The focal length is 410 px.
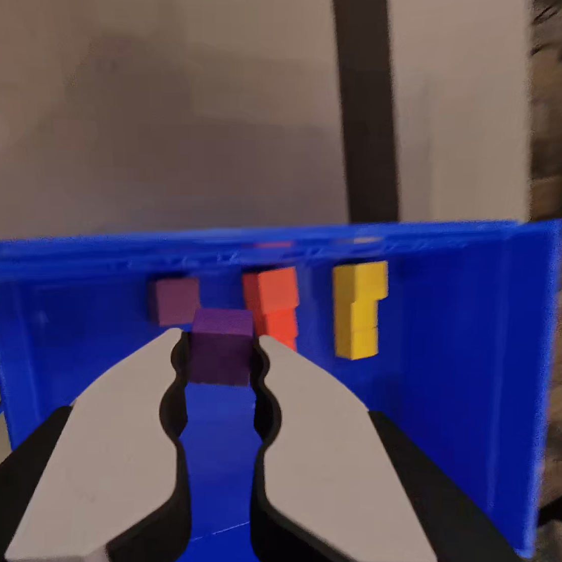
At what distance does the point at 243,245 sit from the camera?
0.17m

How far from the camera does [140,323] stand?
0.23 m

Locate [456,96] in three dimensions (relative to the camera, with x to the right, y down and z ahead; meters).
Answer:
(0.124, -0.129, 0.367)

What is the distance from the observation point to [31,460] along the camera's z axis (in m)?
0.07

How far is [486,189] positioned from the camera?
15.25 inches

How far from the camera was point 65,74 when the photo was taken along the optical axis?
22.3cm

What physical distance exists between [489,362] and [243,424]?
166 mm

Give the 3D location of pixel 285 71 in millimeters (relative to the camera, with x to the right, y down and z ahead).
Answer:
(-3, -125, 291)

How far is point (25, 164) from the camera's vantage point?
21.0 centimetres

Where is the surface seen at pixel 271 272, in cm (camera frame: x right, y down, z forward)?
(-0.9, -0.1, 25.5)

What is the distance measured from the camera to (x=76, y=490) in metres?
0.06

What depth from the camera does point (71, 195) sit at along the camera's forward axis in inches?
8.71

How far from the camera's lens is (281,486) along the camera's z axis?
7.0 cm
